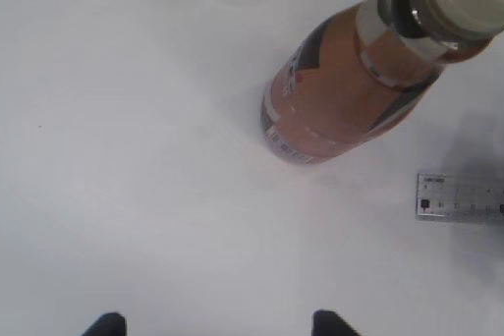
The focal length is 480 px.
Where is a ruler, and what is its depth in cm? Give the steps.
Position in the image: (451, 198)
Endpoints: (469, 222), (472, 177)
Apparent span = sqrt((472 - 469)^2 + (222 - 177)^2) = 45 px
Physical span ≈ 2.8 cm
Depth = focal length * physical span / apparent span = 480 * 2.8 / 45 = 29.9 cm
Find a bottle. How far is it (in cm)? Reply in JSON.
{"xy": [362, 71], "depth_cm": 18.0}
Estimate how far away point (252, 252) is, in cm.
27.4
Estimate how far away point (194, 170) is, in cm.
27.1
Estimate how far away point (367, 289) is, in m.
0.284
